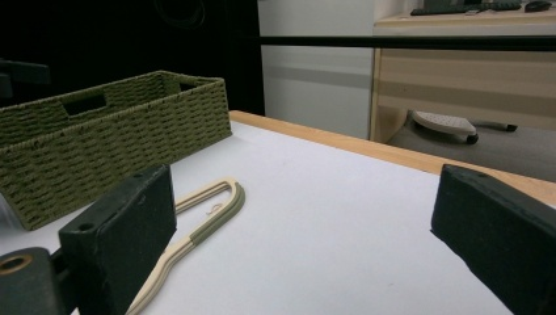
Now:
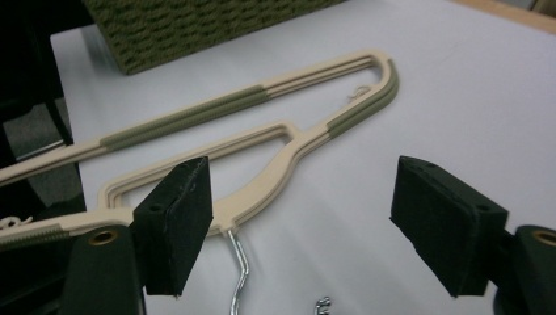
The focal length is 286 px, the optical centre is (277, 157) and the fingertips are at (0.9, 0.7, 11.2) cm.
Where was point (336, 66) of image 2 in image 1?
[201, 193]
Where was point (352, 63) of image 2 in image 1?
[212, 189]
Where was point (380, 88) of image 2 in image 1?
[228, 203]
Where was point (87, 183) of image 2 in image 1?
out of view
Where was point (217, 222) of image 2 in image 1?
out of view
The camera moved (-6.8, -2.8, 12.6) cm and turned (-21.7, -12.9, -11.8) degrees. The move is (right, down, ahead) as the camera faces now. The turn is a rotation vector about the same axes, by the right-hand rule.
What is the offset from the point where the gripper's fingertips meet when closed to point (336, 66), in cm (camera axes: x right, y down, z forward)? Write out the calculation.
In image 1: (201, 193)
Lens distortion: small
Without the rotation = (201, 193) rotated by (21.7, 12.9, 11.8) degrees = (272, 74)
Shift in x = 272 − 336 = -64 px
Pixels from centre = 272 − 277 = -5 px
Depth = (focal length × move right − pixels from centre × move ahead) ÷ shift = (286 × (-6.8) − (-5) × 12.6) ÷ (-64) = (-1944.8 − (-63)) ÷ (-64) = -1881.8 ÷ (-64) = 29.4 cm
Right of the camera = (x − centre x) × depth ÷ focal length = (336 − 277) × 29.4 ÷ 286 = 6.1 cm
Down from the camera = (y − centre y) × depth ÷ focal length = (66 − 157) × 29.4 ÷ 286 = -9.4 cm
Offset = (right, down, depth) − fingertips = (6.1, -9.4, 29.4) − (0.9, 0.7, 11.2) = (5.2, -10.1, 18.2) cm
Between the fingers? no
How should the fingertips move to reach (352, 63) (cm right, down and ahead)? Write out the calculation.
In image 1: (212, 189)
Lens distortion: small
Without the rotation = (212, 189) rotated by (21.7, 12.9, 11.8) degrees = (283, 72)
Shift in x = 283 − 352 = -69 px
Pixels from centre = 283 − 277 = 6 px
Depth = (focal length × move right − pixels from centre × move ahead) ÷ shift = (286 × (-6.8) − 6 × 12.6) ÷ (-69) = (-1944.8 − 75.6) ÷ (-69) = -2020.4 ÷ (-69) = 29.3 cm
Right of the camera = (x − centre x) × depth ÷ focal length = (352 − 277) × 29.3 ÷ 286 = 7.7 cm
Down from the camera = (y − centre y) × depth ÷ focal length = (63 − 157) × 29.3 ÷ 286 = -9.6 cm
Offset = (right, down, depth) − fingertips = (7.7, -9.6, 29.3) − (0.9, 0.7, 11.2) = (6.8, -10.3, 18.1) cm
Between the fingers? no
